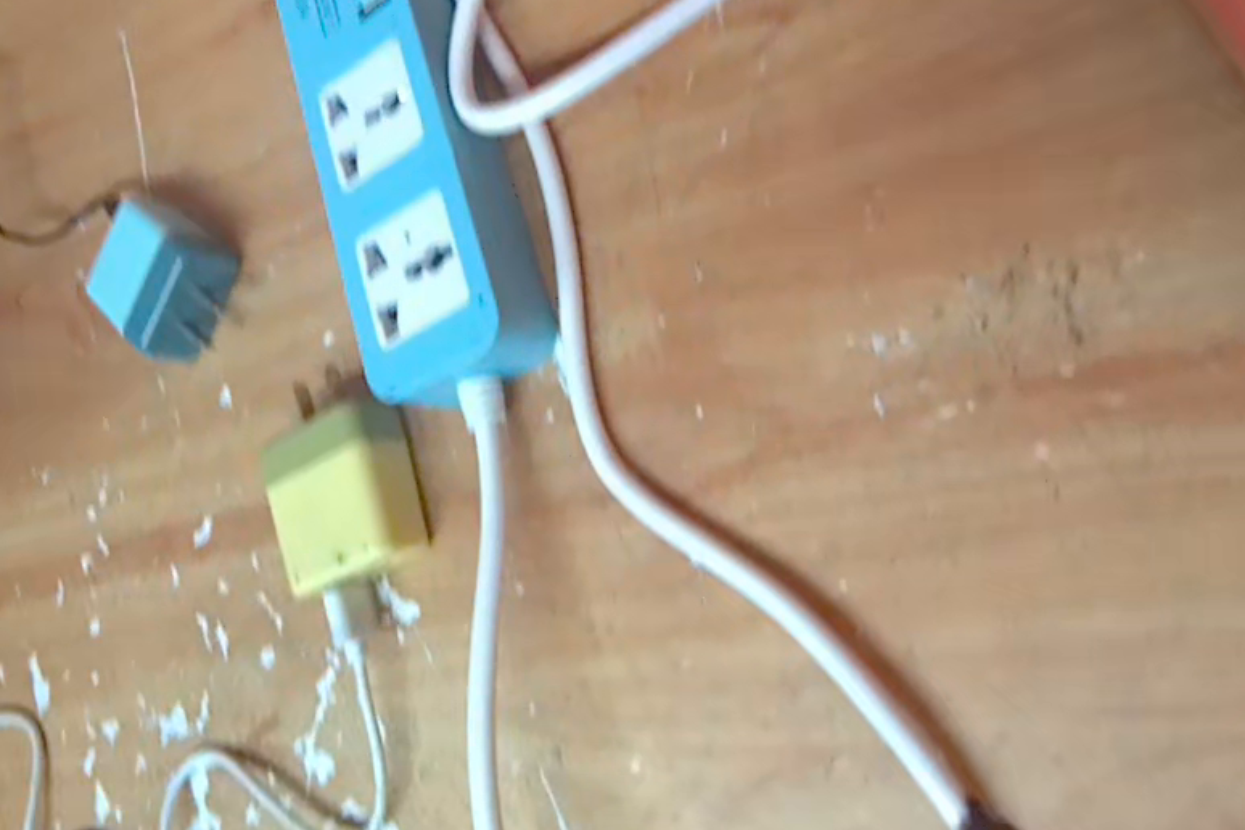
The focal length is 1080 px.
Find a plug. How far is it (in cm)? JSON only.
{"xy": [346, 502], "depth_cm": 32.7}
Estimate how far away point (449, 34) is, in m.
0.34
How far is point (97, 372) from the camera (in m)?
0.43
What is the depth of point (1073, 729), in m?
0.24
